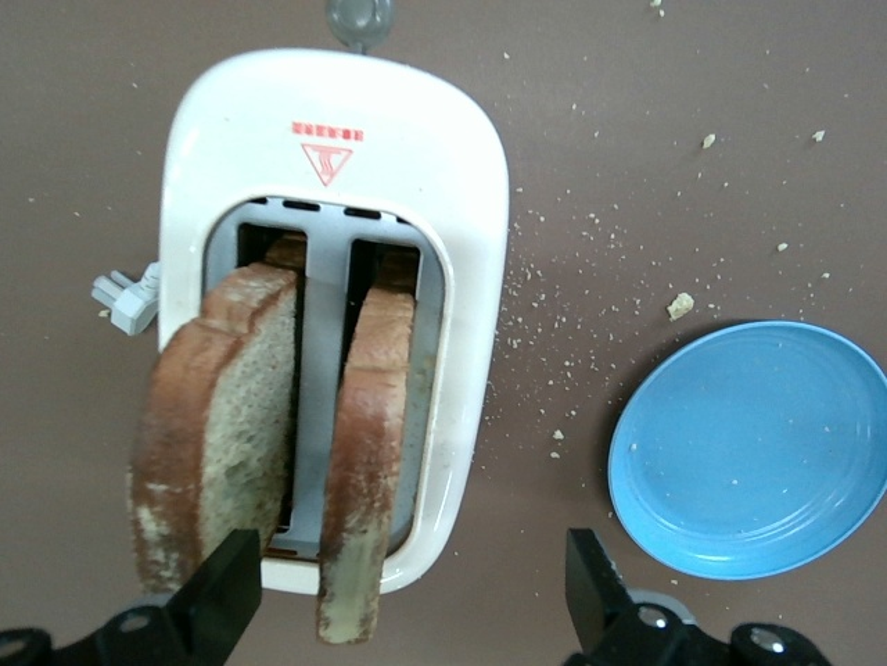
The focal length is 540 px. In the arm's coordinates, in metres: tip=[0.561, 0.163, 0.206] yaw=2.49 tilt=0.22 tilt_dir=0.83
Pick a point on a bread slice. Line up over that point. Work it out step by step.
Bread slice: at (367, 436)
Spot straight below the gripper: (424, 456)
Error right in the picture ≈ -0.009 m
Error up in the picture ≈ 0.045 m
Picture right, in the arm's axes = (cos(yaw), sin(yaw)) = (cos(2.49), sin(2.49)) = (-0.795, 0.606)
Picture up, in the arm's axes = (-sin(yaw), cos(yaw)) = (-0.606, -0.795)
Move = error right × picture right + error up × picture up = -0.009 × (-0.795, 0.606) + 0.045 × (-0.606, -0.795) = (-0.020, -0.041) m
Goal = tip + move = (0.561, 0.163) + (-0.020, -0.041) = (0.541, 0.122) m
Length of the move = √((-0.020)² + (-0.041)²) = 0.046 m
Lined up before moving (within 0.02 m)? 0.046 ≥ 0.02, so no
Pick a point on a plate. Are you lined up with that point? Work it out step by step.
Plate: at (750, 450)
Spot straight below the gripper: (424, 456)
Error right in the picture ≈ 0.223 m
Error up in the picture ≈ -0.088 m
Picture right, in the arm's axes = (cos(yaw), sin(yaw)) = (cos(2.49), sin(2.49)) = (-0.795, 0.606)
Picture up, in the arm's axes = (-sin(yaw), cos(yaw)) = (-0.606, -0.795)
Move = error right × picture right + error up × picture up = 0.223 × (-0.795, 0.606) + (-0.088) × (-0.606, -0.795) = (-0.124, 0.205) m
Goal = tip + move = (0.561, 0.163) + (-0.124, 0.205) = (0.437, 0.368) m
Length of the move = √((-0.124)² + 0.205²) = 0.240 m
Lined up (within 0.02 m)? 0.240 ≥ 0.02, so no
